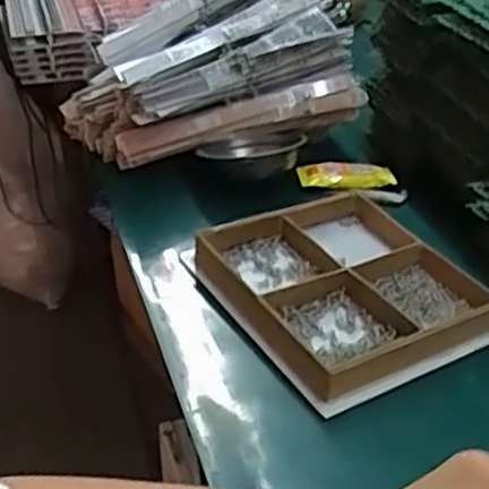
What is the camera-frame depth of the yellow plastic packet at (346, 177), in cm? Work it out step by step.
Opposite edges: (296, 174), (397, 180)
Physical size across the view ≈ 12.1 cm
Size in pixels = √((397 − 296)² + (180 − 174)²) = 101 px
Focal length ≈ 770 px
Distance = focal length × physical size / size in pixels = 770 × 12.1 / 101 = 92.2 cm
